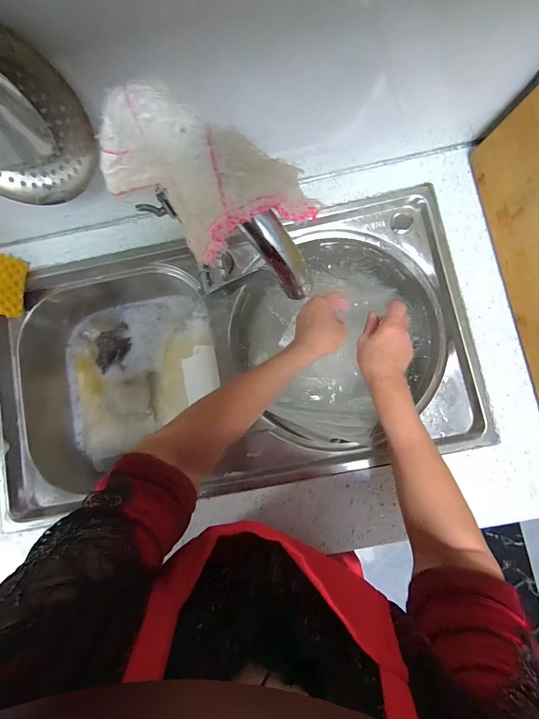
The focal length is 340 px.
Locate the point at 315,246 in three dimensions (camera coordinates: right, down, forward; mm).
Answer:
(78, -192, 569)

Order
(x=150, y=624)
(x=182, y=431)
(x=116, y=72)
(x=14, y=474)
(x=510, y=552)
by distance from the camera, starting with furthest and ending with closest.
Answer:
(x=510, y=552) > (x=14, y=474) > (x=116, y=72) > (x=182, y=431) > (x=150, y=624)

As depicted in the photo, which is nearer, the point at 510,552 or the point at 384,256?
the point at 384,256

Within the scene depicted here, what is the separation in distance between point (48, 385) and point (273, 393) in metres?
0.464

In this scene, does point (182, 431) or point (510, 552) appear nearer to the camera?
point (182, 431)

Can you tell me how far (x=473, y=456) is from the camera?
1.604ft

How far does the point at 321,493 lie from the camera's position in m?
0.496

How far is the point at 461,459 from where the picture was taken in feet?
1.615

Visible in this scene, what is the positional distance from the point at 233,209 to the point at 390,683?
0.993 ft

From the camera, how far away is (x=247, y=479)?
51.4cm

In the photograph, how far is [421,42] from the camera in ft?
1.705

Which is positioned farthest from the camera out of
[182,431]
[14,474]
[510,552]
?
[510,552]

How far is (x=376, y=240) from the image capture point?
1.798ft

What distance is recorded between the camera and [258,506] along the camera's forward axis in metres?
0.500

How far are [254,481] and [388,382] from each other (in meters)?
0.246

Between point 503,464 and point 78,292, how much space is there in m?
0.797

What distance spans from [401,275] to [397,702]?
1.705 feet

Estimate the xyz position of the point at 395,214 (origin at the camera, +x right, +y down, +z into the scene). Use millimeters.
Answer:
(202, -233, 536)

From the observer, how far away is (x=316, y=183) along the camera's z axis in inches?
21.14

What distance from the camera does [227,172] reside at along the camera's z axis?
0.178m

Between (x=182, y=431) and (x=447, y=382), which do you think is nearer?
(x=182, y=431)

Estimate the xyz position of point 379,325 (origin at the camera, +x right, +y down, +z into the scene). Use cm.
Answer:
(15.4, -4.7, 46.9)

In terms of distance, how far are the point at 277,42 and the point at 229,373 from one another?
0.545 metres
